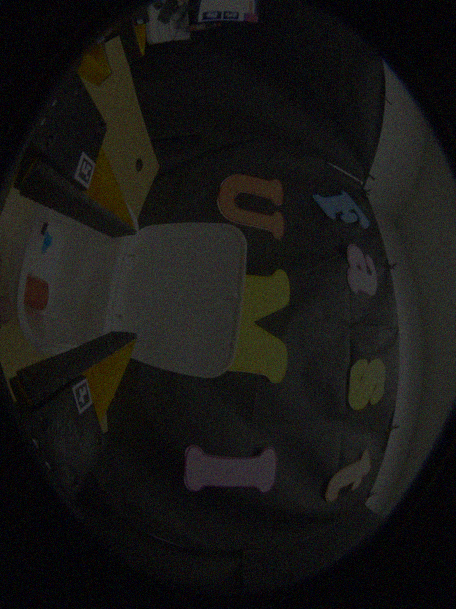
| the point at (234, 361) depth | 56.2cm |
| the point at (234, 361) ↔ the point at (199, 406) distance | 17.1cm |
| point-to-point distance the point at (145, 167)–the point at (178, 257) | 70.3cm |
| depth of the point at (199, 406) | 51.1cm |
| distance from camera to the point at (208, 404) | 51.6cm |
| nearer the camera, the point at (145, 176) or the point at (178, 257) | the point at (178, 257) |
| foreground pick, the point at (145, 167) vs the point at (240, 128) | the point at (145, 167) |
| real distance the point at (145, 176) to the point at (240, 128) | 62.9cm |
